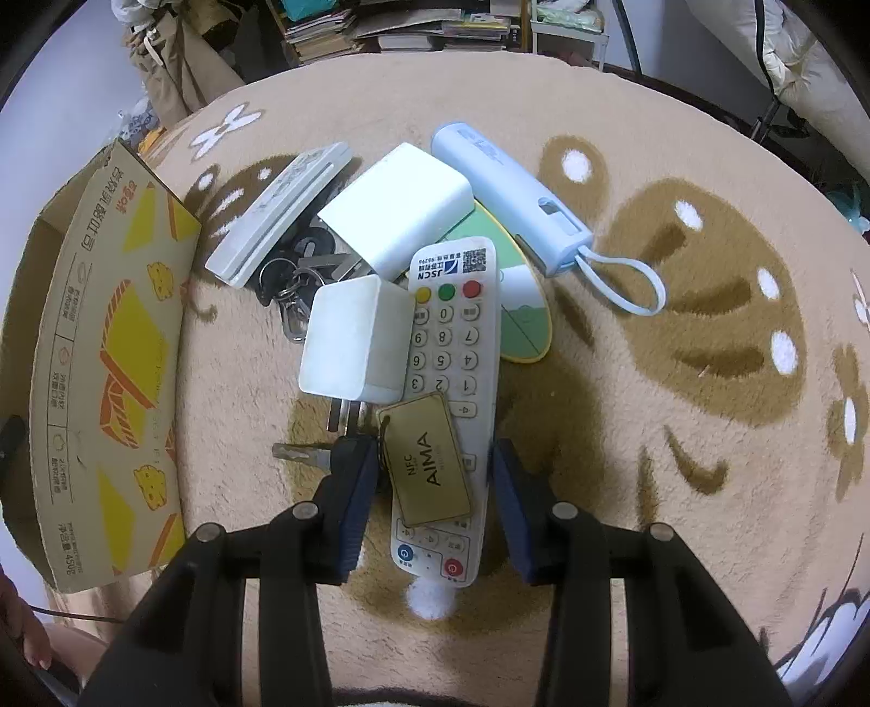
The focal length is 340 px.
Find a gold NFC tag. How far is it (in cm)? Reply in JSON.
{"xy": [426, 460], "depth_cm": 12.4}
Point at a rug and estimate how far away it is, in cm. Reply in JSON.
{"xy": [680, 490], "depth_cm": 12.1}
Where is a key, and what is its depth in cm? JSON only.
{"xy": [304, 454], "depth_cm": 14.3}
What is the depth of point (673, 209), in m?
0.152
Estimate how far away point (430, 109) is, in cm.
20.0
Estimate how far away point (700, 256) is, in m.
0.142
